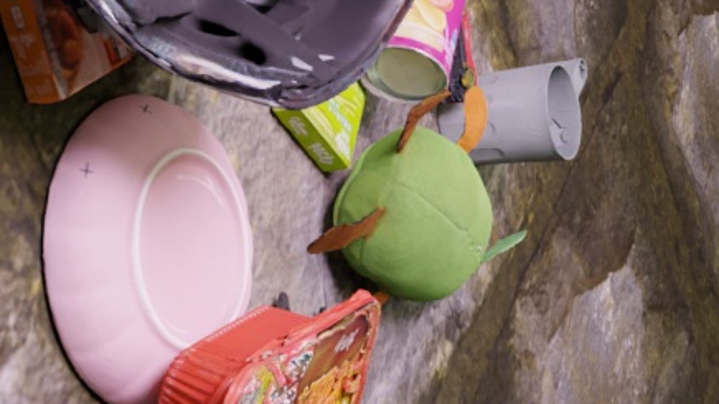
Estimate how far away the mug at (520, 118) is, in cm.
134.0
